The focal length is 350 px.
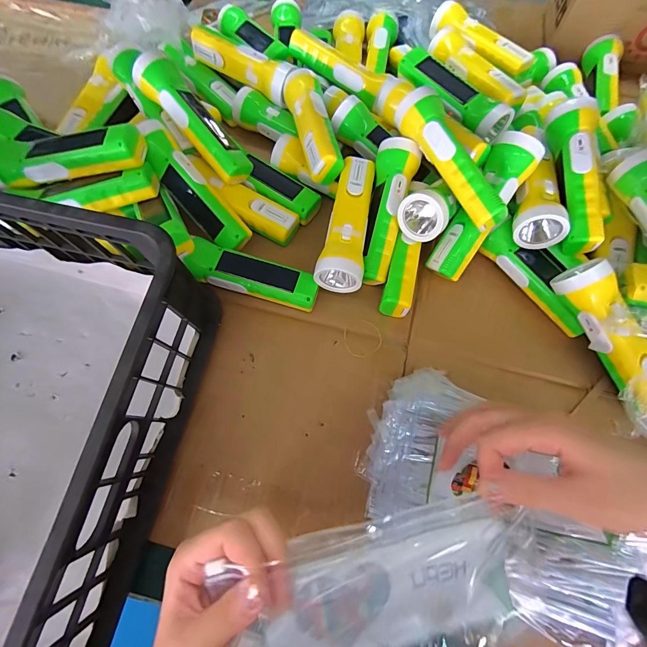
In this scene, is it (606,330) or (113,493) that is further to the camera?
(606,330)

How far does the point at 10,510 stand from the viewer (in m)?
0.34

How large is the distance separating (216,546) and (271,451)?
0.500ft

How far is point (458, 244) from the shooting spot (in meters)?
0.39

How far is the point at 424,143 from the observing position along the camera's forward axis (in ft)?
1.24

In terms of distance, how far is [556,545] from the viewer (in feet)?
1.01

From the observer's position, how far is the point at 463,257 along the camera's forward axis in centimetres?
39.5

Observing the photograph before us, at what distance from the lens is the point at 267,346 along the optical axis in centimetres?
39.5

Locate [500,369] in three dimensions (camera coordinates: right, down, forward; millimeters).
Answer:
(200, 52, 391)

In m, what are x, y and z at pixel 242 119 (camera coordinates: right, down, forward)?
(-0.118, -0.297, 0.503)

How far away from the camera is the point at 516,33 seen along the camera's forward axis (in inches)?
26.61

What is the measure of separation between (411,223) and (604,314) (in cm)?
21.4

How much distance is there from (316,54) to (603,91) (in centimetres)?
43.1

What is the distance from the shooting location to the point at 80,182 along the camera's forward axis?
14.73 inches

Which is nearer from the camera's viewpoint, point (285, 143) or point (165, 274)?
point (165, 274)

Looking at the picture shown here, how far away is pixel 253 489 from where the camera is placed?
1.137 feet

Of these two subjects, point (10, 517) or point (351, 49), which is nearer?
point (10, 517)

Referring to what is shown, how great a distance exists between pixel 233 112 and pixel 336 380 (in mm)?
411

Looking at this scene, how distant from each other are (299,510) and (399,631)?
5.32 inches

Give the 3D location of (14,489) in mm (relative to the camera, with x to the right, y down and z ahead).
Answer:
(-308, 166, 344)

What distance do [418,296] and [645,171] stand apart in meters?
0.26

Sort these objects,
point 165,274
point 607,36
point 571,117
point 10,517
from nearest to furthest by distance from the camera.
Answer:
point 165,274 < point 10,517 < point 571,117 < point 607,36

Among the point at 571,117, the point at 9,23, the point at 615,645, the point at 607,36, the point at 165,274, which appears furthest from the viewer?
the point at 9,23
